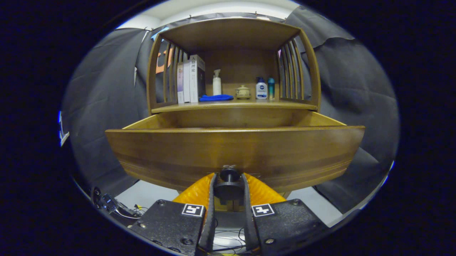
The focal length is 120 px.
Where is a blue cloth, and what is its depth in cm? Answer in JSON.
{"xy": [216, 97], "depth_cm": 48.4}
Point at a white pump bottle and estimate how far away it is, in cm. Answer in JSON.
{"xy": [217, 82], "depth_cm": 54.4}
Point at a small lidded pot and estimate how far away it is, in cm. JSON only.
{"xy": [242, 92], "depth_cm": 52.9}
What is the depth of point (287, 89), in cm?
47.7
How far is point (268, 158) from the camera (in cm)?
13.6
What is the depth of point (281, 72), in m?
0.503
